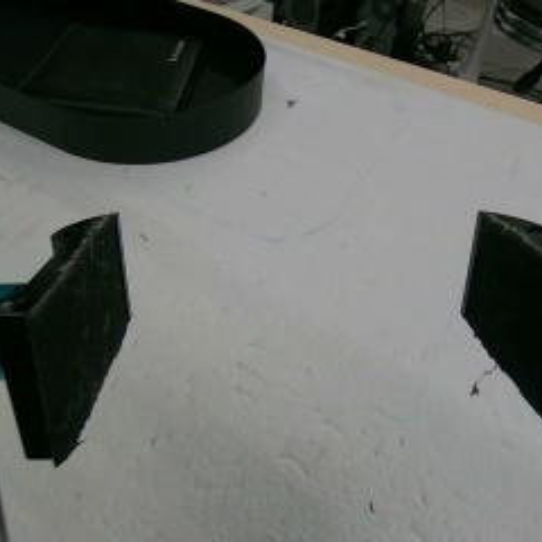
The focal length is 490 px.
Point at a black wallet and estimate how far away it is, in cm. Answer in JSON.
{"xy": [111, 71], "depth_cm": 31.3}
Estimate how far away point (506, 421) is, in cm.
18.0
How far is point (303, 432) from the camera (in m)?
0.17
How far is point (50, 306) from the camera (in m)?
0.08
